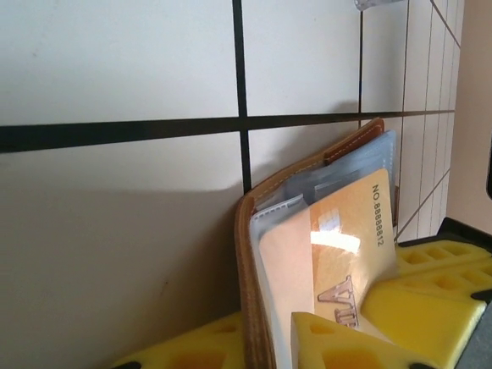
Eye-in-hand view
<question>To aim at the orange credit card at (339, 245), where should the TCP go, across and up or down, in metres?</question>
<answer>right by 0.022 m, up by 0.009 m</answer>
<question>So if I just push forward from here, do I pass within 0.011 m of the open card holder at (247, 254)? Return a boolean.</question>
<answer>false</answer>
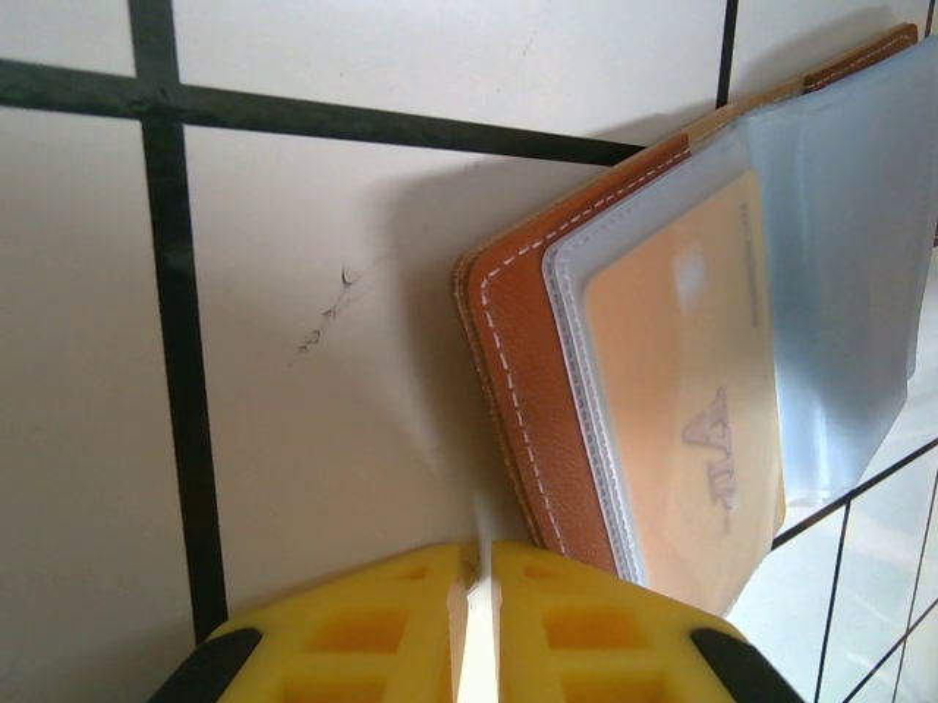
<question>To aim at the orange card at (689, 412), where should the TCP go, across and up or down, in metres?</question>
<answer>right by 0.038 m, up by 0.018 m</answer>
<question>So if I just push forward from here, do I pass within 0.041 m of the bluish sheet at (850, 280)? Return a boolean.</question>
<answer>false</answer>
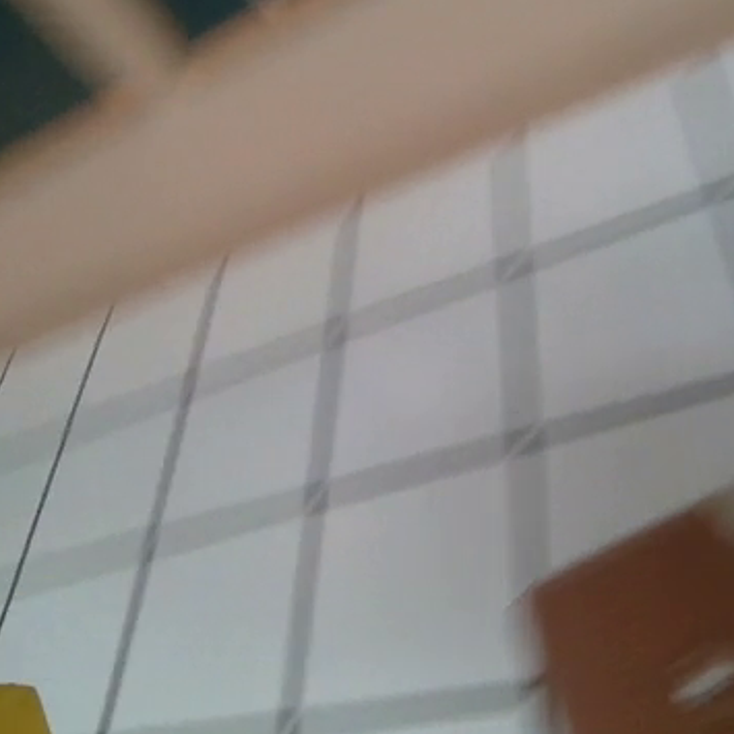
<question>To aim at the card holder at (699, 724), where should the TCP go, across and up or down, in metres?</question>
<answer>right by 0.073 m, down by 0.098 m</answer>
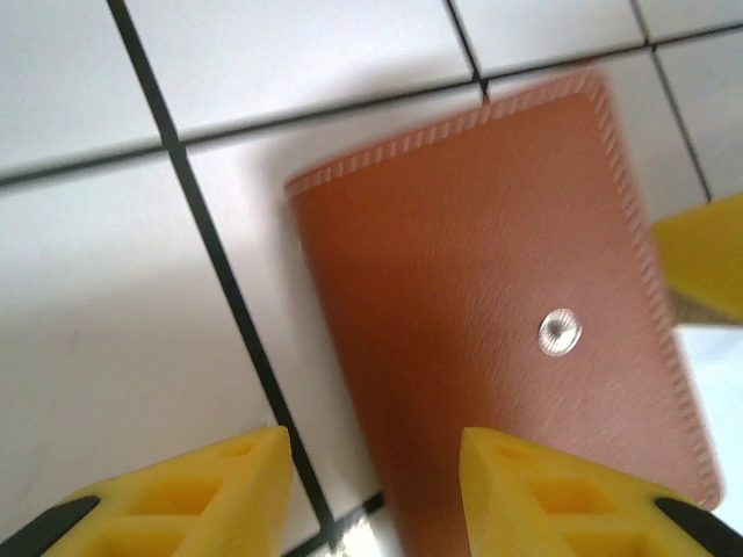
<question>To aim at the wallet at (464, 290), where should the TCP go, across and up or down, in metres?</question>
<answer>right by 0.020 m, up by 0.025 m</answer>
